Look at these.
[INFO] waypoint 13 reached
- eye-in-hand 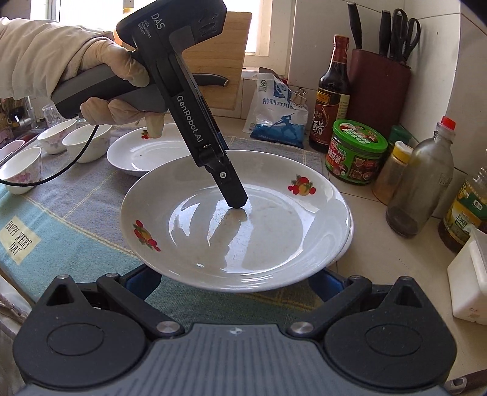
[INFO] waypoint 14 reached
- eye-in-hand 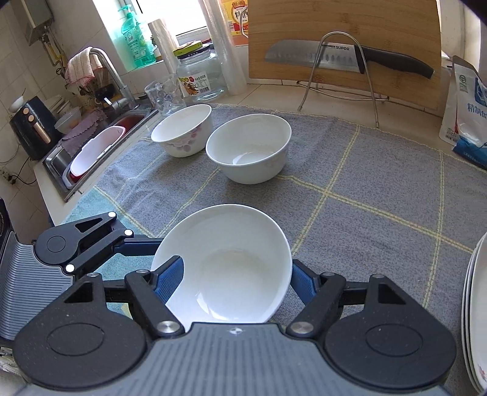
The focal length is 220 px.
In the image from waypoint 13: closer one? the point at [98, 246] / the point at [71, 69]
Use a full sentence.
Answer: Between the point at [71, 69] and the point at [98, 246], the nearer to the camera turns out to be the point at [71, 69].
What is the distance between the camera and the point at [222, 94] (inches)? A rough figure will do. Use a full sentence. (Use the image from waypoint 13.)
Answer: The point at [222, 94] is at a depth of 18 inches.
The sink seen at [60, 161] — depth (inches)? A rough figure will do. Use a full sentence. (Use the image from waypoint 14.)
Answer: The estimated depth of the sink seen at [60, 161] from the camera is 31 inches.
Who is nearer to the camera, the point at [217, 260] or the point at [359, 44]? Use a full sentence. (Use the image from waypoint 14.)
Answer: In the comparison between the point at [217, 260] and the point at [359, 44], the closer to the camera is the point at [217, 260].
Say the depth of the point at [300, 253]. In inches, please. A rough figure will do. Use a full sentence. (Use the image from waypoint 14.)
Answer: Judging by eye, the point at [300, 253] is 8 inches from the camera.
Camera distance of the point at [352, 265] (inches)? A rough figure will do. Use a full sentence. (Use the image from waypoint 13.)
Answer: Judging by eye, the point at [352, 265] is 9 inches from the camera.
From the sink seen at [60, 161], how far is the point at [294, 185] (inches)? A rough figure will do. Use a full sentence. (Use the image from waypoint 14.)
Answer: The point at [294, 185] lies at a distance from the sink seen at [60, 161] of about 41 inches.
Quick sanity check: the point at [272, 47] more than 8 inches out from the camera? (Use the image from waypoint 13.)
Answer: yep
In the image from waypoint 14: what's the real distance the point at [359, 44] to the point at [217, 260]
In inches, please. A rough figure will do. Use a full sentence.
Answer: The 3D distance between the point at [359, 44] and the point at [217, 260] comes to 14 inches.
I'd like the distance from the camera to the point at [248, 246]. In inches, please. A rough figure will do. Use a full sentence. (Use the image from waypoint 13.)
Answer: Measured from the camera, the point at [248, 246] is 6 inches away.
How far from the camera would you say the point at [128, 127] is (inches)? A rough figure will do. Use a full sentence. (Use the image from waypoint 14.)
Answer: The z-distance from the camera to the point at [128, 127] is 24 inches.
